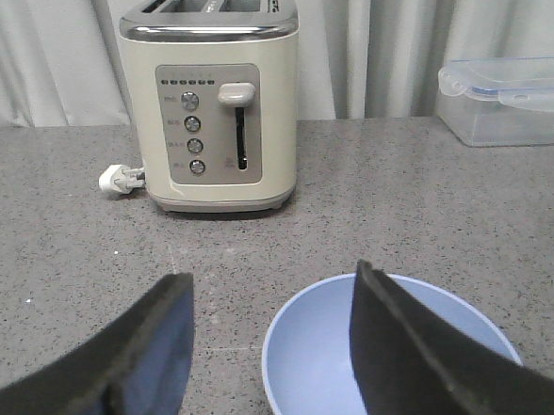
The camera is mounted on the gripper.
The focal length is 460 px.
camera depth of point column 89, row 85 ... 627 millimetres
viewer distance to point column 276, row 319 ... 268 millimetres
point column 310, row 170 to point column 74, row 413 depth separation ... 472 millimetres
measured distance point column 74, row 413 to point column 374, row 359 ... 62 millimetres
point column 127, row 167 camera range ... 487 millimetres
